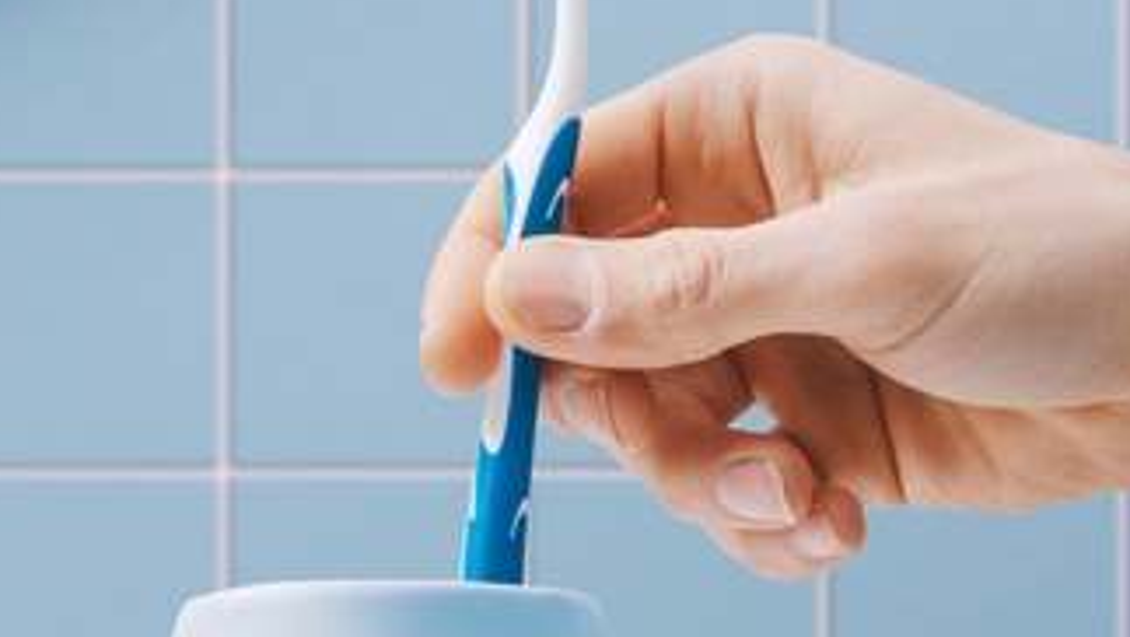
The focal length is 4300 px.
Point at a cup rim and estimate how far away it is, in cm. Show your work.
Location: (390, 593)
Edges: (190, 600), (599, 607)
Apparent size = √((599 - 190)² + (607 - 600)²) = 409 px
True size ≈ 7.1 cm
Depth = focal length × true size / apparent size = 4300 × 7.1 / 409 = 74.6 cm
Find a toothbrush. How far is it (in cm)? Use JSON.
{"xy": [540, 148], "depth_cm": 83.7}
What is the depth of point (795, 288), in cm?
91.4
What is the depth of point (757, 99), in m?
1.009
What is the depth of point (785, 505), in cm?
103.8
